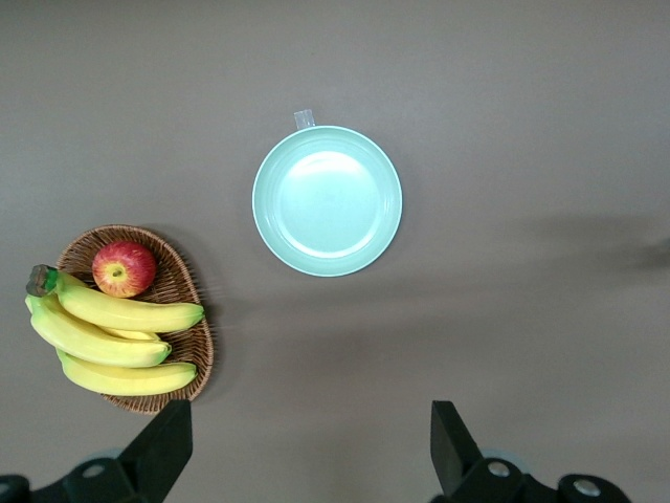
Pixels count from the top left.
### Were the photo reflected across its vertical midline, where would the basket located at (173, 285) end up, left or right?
right

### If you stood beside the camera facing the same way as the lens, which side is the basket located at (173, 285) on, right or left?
left

